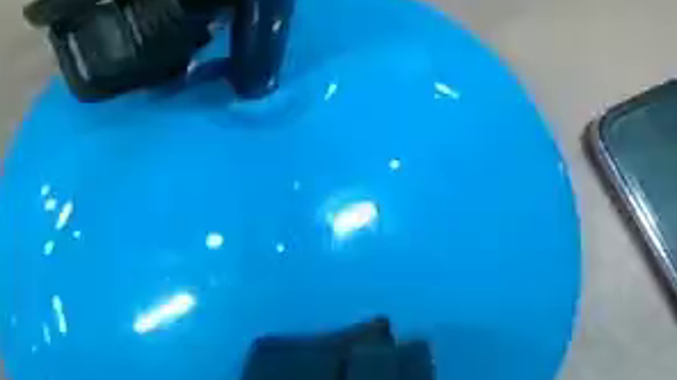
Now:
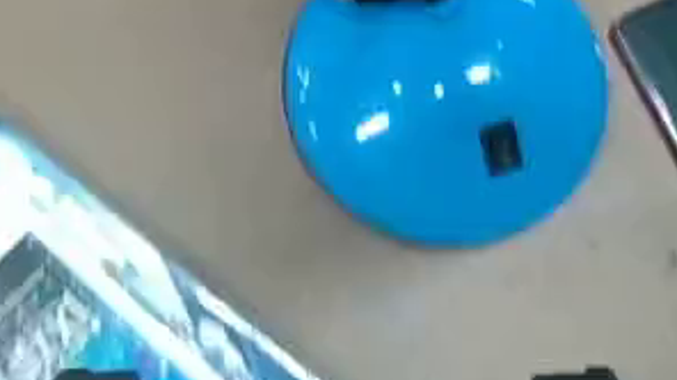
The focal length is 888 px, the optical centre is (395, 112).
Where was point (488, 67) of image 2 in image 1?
[370, 208]
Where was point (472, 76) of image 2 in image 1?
[340, 227]
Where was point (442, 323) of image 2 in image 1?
out of view
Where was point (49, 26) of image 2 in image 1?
out of view
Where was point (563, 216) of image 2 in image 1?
out of view
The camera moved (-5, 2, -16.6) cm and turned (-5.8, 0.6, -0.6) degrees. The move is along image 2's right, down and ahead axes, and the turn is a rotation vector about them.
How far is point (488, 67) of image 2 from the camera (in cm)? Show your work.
Match in image 1: (370, 208)
Lens distortion: small
Corrected for the turn = (370, 208) rotated by (5.8, -0.6, 0.6) degrees = (360, 117)
Parallax in x = 360 - 488 = -128 px
Pixels from centre = 360 - 395 = -35 px
Depth = (focal length * move right - pixels from centre * move ahead) / parallax = (888 * (-5) - (-35) * (-16.6)) / (-128) = (-4440 - 581) / (-128) = -5021 / (-128) = 39.2 cm
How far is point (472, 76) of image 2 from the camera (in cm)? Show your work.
Match in image 1: (340, 227)
Lens distortion: small
Corrected for the turn = (340, 227) rotated by (5.8, -0.6, 0.6) degrees = (330, 136)
Parallax in x = 330 - 472 = -142 px
Pixels from centre = 330 - 395 = -65 px
Depth = (focal length * move right - pixels from centre * move ahead) / parallax = (888 * (-5) - (-65) * (-16.6)) / (-142) = (-4440 - 1079) / (-142) = -5519 / (-142) = 38.9 cm
